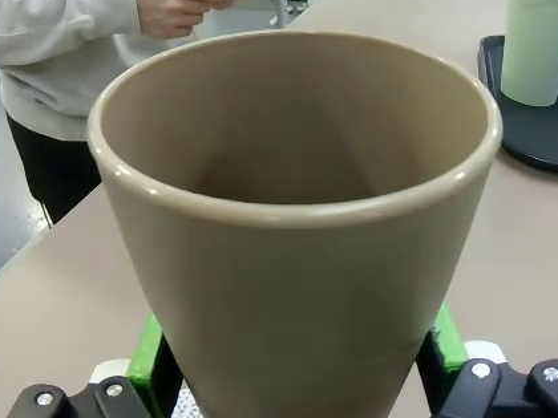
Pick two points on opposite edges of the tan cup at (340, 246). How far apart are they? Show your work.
Physical size ~ 5.7 cm
Edges: (126, 246), (461, 246)
Size in pixels = 461 - 126 = 335 px
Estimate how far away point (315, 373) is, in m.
0.080
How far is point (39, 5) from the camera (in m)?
0.461
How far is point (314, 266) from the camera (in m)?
0.063
